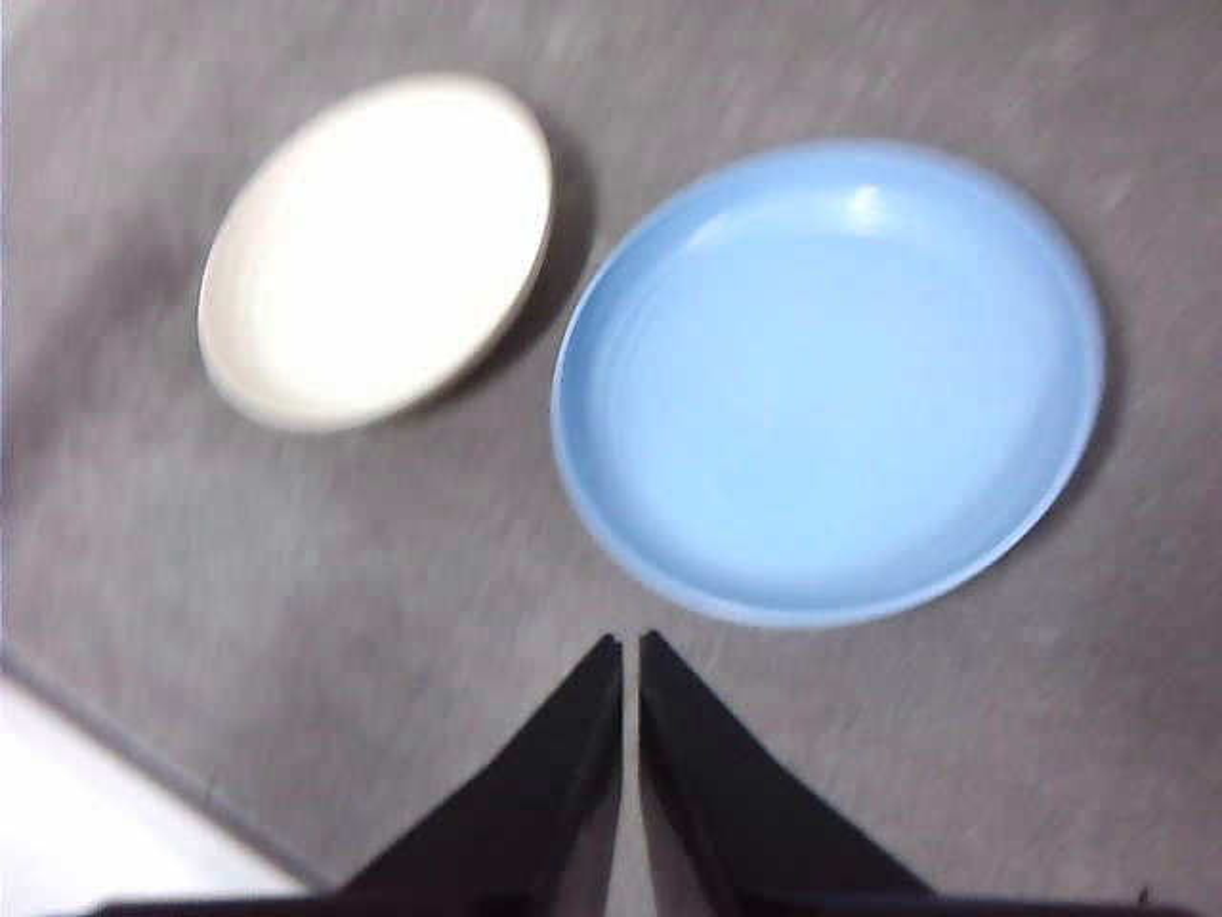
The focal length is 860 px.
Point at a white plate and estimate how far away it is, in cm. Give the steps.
Pixel: (375, 256)
Edge pixels: (230, 402), (524, 107)
Span in the image = √((524 − 230)² + (402 − 107)²) = 416 px
Real span ≈ 20.1 cm
Distance from the camera = focal length × real span ÷ span in the image = 860 × 20.1 ÷ 416 = 41.6 cm
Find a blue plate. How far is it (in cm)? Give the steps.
Pixel: (829, 386)
Edge pixels: (554, 383), (1102, 383)
Span in the image = 1102 − 554 = 548 px
Real span ≈ 19.9 cm
Distance from the camera = focal length × real span ÷ span in the image = 860 × 19.9 ÷ 548 = 31.2 cm
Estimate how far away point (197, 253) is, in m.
0.512
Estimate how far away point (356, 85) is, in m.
0.522
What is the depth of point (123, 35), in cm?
63.4
